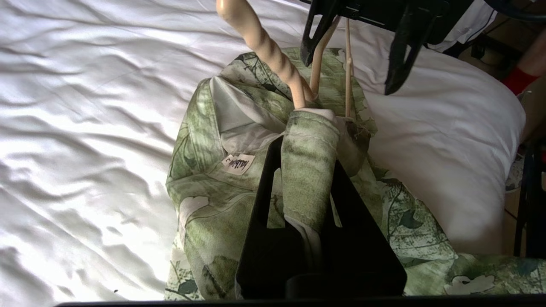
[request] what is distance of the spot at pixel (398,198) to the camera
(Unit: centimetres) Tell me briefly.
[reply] Depth: 28.0 cm.
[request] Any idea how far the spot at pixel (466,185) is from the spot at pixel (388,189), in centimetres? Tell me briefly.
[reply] They're about 16.9 cm apart.
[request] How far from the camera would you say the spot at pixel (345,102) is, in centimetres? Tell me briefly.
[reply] The depth is 38.7 cm.
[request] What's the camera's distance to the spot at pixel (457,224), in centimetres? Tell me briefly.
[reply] It's about 35.0 cm away.
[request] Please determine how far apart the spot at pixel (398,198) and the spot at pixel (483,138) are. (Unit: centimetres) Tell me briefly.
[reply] I'd say 23.9 cm.
